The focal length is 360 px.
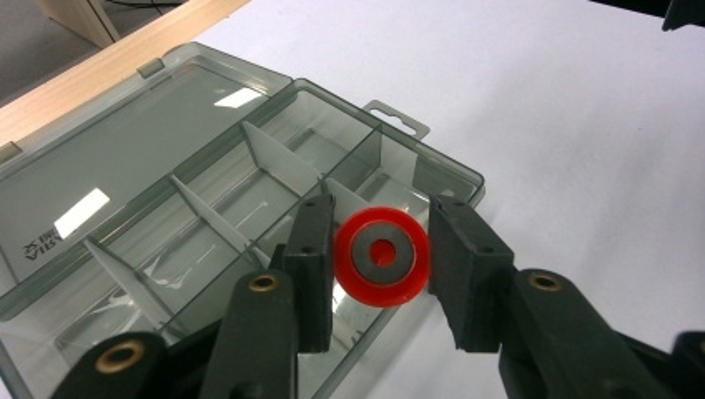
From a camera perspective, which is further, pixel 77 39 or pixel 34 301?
pixel 77 39

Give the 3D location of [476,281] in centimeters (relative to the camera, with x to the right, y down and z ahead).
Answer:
(2.4, 1.6, 7.0)

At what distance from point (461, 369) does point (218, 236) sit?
0.148 meters

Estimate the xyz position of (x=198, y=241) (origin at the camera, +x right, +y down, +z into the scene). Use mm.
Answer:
(-90, 25, 210)

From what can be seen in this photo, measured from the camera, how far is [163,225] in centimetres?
20.9

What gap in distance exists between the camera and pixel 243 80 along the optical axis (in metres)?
0.274

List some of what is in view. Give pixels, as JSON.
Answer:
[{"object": "red ring", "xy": [383, 256]}]

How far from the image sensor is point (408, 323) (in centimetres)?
18.0

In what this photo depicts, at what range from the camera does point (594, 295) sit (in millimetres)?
184

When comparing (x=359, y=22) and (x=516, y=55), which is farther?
(x=359, y=22)

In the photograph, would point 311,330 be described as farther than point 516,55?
No

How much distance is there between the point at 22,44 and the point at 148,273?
201.2 cm

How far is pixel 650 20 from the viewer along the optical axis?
305 millimetres

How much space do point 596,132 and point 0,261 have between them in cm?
37.7

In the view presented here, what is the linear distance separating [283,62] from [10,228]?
217 millimetres

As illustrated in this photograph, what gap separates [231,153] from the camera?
21.5 cm

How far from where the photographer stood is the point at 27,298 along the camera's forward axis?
0.530 feet

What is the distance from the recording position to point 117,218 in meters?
0.176
